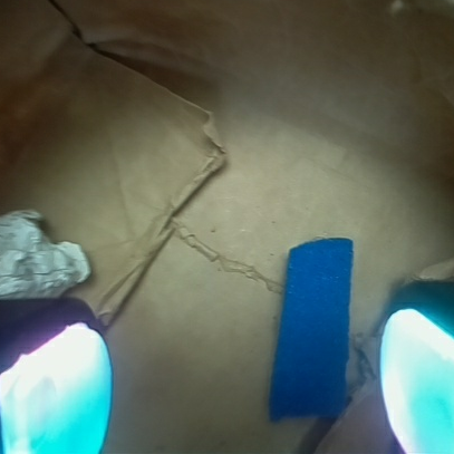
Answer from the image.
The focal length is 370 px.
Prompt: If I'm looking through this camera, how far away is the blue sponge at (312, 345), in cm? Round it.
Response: 14

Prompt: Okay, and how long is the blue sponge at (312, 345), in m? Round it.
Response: 0.07

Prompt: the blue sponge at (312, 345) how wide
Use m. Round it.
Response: 0.03

